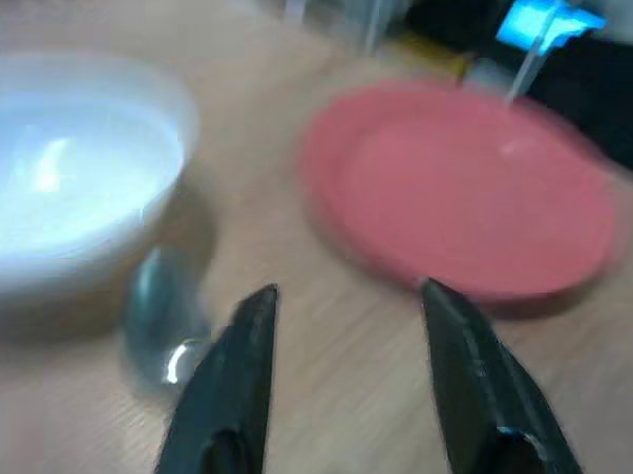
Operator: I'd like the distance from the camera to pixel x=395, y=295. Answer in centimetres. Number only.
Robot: 22.3
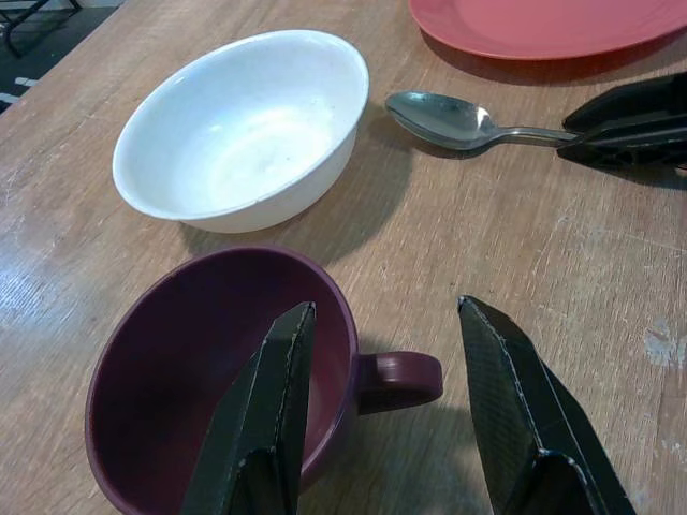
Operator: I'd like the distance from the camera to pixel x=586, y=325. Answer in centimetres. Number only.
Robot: 17.9
